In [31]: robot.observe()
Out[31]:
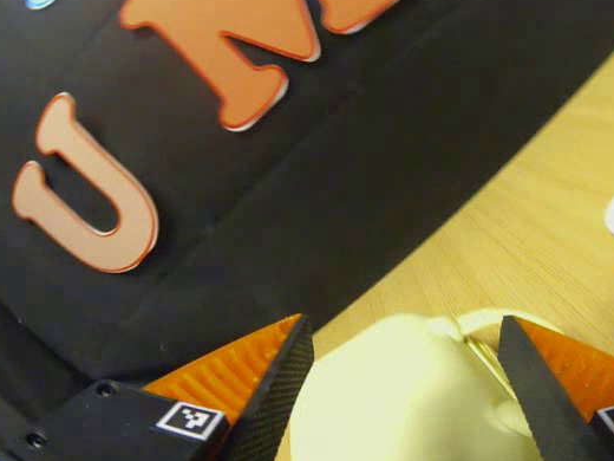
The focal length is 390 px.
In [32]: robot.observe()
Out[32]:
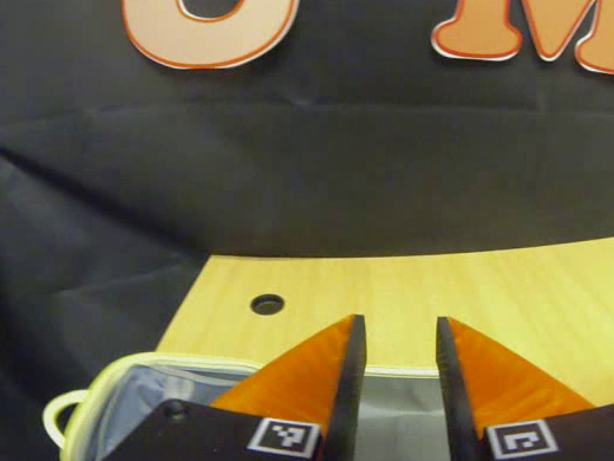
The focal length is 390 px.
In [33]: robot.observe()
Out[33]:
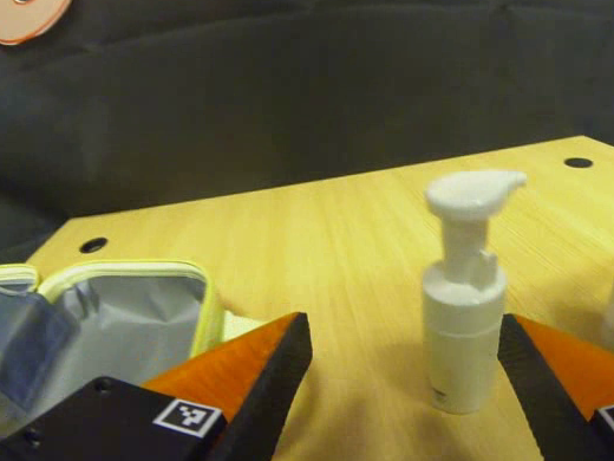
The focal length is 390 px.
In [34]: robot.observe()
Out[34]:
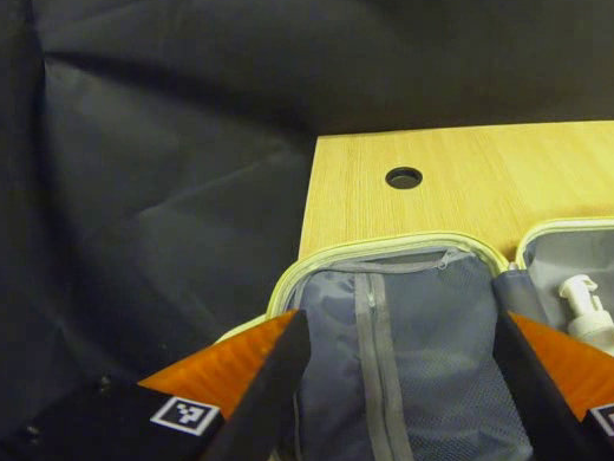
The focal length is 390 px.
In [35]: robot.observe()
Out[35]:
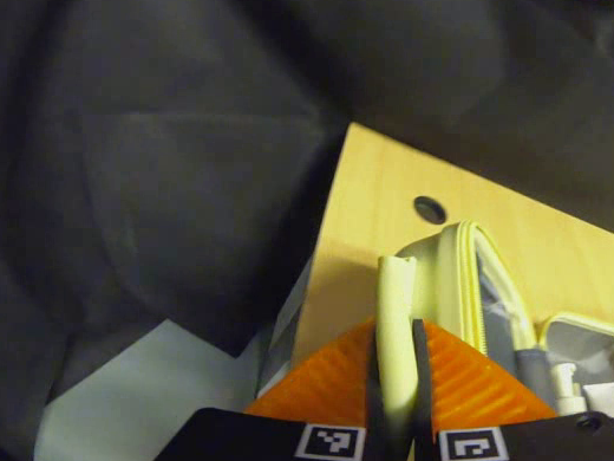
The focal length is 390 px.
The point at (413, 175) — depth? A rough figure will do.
547 mm
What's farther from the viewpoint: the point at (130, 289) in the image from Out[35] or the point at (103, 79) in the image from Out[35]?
the point at (130, 289) in the image from Out[35]
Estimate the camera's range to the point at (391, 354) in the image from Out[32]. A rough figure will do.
251 mm
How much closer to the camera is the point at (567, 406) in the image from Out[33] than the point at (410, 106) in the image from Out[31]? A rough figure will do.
501 mm
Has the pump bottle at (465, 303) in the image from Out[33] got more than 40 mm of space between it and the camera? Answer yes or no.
yes
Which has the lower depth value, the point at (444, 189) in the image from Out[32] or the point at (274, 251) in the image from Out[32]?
the point at (444, 189) in the image from Out[32]
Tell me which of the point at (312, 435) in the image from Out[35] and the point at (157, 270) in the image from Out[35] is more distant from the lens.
the point at (157, 270) in the image from Out[35]
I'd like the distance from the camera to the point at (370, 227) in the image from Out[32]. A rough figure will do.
319 mm
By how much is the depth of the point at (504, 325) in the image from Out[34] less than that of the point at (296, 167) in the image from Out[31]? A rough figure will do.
480 mm
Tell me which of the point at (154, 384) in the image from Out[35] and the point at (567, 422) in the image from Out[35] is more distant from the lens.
the point at (154, 384) in the image from Out[35]
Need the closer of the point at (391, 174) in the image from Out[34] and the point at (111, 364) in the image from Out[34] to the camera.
the point at (391, 174) in the image from Out[34]
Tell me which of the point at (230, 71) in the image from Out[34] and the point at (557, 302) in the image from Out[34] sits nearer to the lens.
the point at (557, 302) in the image from Out[34]
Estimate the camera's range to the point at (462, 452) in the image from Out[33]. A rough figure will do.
103 mm
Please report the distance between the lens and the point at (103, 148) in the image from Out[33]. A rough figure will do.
299 mm
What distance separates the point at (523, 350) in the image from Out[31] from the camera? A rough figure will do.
116 mm
